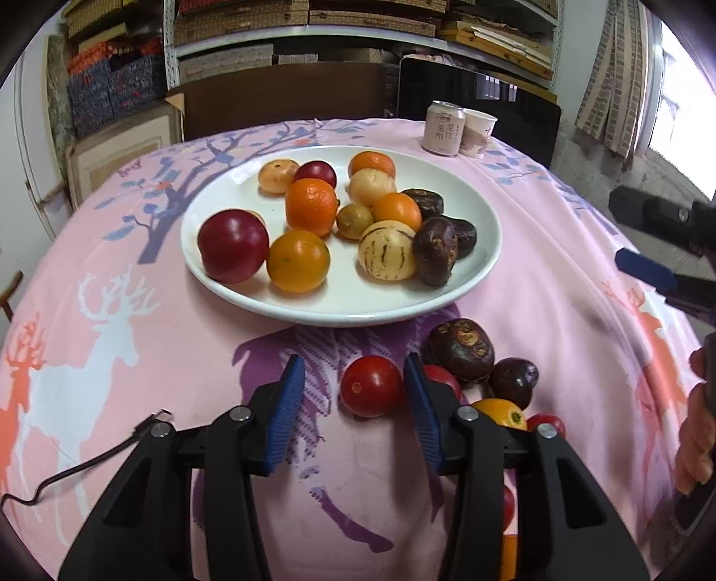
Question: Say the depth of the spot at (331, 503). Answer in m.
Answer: 0.098 meters

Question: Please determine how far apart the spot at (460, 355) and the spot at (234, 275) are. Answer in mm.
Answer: 124 millimeters

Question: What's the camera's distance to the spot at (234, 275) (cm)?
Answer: 13.5 centimeters

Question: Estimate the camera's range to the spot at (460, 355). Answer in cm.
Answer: 13.1 centimeters

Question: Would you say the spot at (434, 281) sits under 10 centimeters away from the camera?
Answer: No

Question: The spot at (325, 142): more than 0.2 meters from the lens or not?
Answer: Yes

